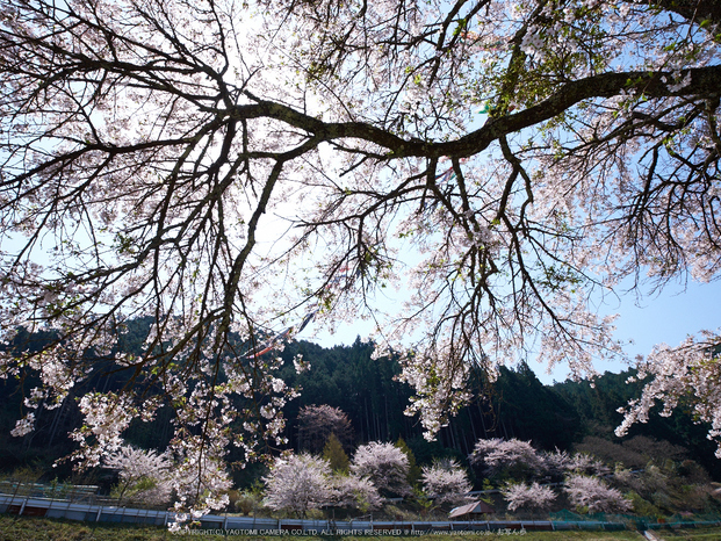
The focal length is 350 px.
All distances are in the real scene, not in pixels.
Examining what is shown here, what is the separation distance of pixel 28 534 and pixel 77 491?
21.2 feet

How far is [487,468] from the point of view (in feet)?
102

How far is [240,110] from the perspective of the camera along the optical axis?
3060 millimetres

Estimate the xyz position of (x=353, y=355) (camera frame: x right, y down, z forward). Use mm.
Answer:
(-940, 10504, 43368)

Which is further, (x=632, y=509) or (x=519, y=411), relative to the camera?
(x=519, y=411)

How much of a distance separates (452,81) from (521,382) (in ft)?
121

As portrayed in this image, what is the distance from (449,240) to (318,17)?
3.26 meters

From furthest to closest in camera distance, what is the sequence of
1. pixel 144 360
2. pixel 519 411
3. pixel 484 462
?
1. pixel 519 411
2. pixel 484 462
3. pixel 144 360

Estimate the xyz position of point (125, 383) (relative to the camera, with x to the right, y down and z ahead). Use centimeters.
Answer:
(-187, 90, 274)

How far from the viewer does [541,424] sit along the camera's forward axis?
114ft

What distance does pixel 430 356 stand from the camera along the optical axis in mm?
5192

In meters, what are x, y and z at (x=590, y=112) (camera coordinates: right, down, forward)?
(2.78, -1.92, 4.39)

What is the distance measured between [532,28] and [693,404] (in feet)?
21.5

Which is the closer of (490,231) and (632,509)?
(490,231)

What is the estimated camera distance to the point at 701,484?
87.2 ft

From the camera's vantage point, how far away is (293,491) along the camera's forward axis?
16238mm

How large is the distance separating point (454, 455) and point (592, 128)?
3135 cm

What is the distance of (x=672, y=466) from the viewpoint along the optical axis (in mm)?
27498

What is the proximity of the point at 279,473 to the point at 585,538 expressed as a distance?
13585 mm

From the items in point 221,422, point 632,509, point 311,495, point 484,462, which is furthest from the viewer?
point 484,462

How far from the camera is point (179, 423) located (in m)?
3.58

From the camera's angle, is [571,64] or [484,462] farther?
[484,462]

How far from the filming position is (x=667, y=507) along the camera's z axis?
22.5m
